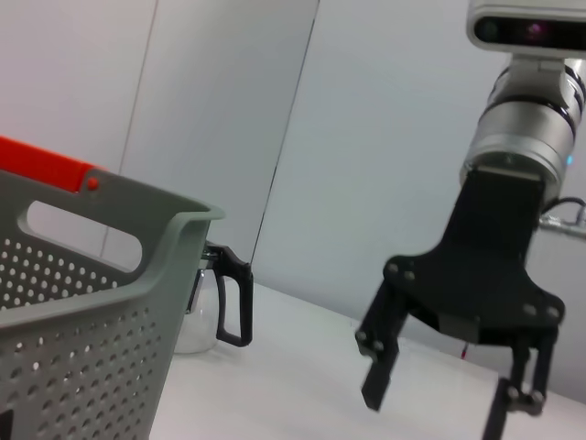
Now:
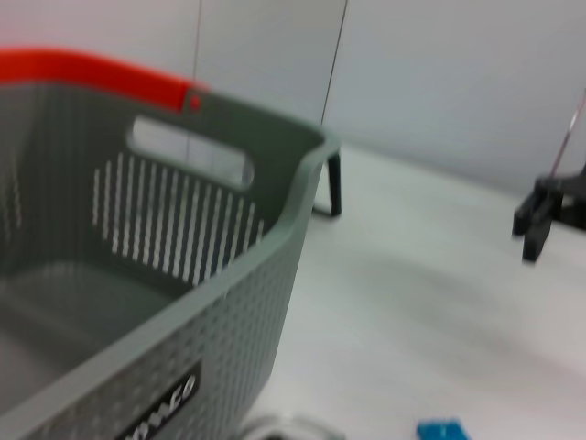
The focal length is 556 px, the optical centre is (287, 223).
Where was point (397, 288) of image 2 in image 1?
[302, 419]
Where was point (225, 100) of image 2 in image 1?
[123, 181]
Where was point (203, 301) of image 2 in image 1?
[13, 320]
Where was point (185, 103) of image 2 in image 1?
[83, 182]
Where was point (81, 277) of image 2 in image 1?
out of view
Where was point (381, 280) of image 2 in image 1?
[286, 411]
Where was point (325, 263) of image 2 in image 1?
[227, 388]
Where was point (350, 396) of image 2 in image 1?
out of view
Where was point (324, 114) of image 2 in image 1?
[256, 257]
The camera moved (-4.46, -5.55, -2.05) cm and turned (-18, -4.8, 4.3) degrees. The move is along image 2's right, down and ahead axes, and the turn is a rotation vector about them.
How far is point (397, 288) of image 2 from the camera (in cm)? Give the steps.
In image 1: (302, 419)
Lens distortion: small
Without the rotation = (302, 419) rotated by (18, 4.8, -4.3) degrees = (355, 234)
Parallax in y = 234 - 288 = -54 px
Pixels from centre = 234 - 223 = 11 px
Depth = (focal length * move down - pixels from centre * move ahead) / parallax = (556 * (-5.55) - 11 * (-2.05)) / (-54) = (-3085.8 - (-22.55)) / (-54) = -3063.25 / (-54) = 56.7 cm
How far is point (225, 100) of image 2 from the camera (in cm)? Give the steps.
In image 1: (123, 181)
Lens distortion: small
Without the rotation = (123, 181) rotated by (18, 4.8, -4.3) degrees = (153, 10)
Parallax in y = 10 - 100 = -90 px
Pixels from centre = 10 - 223 = -213 px
Depth = (focal length * move down - pixels from centre * move ahead) / parallax = (556 * (-5.55) - (-213) * (-2.05)) / (-90) = (-3085.8 - 436.65) / (-90) = -3522.45 / (-90) = 39.1 cm
